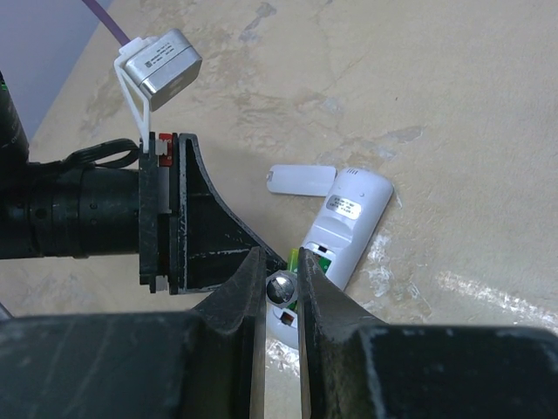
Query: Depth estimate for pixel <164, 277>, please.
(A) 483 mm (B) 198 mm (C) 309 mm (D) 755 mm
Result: B
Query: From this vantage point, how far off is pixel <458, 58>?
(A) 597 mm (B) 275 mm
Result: B
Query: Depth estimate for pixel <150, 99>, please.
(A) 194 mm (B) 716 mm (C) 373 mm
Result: A
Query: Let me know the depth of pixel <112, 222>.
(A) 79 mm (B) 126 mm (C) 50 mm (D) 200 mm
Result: D
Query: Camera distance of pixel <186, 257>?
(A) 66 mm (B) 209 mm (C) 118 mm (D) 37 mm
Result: B
